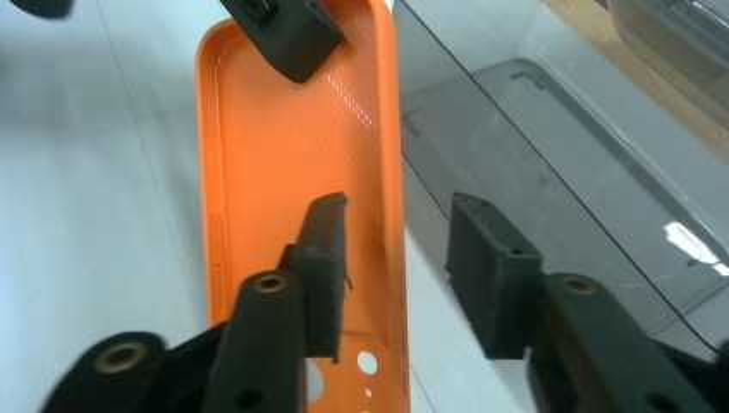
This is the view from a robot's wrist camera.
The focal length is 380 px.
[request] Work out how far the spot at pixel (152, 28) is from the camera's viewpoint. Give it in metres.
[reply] 0.309
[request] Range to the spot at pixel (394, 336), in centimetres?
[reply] 8.9
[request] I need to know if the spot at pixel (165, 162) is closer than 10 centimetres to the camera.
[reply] No
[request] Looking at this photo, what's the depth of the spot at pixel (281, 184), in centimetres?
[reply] 13.8
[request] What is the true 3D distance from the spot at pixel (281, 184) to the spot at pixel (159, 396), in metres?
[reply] 0.094
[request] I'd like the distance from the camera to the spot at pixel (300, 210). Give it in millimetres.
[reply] 136
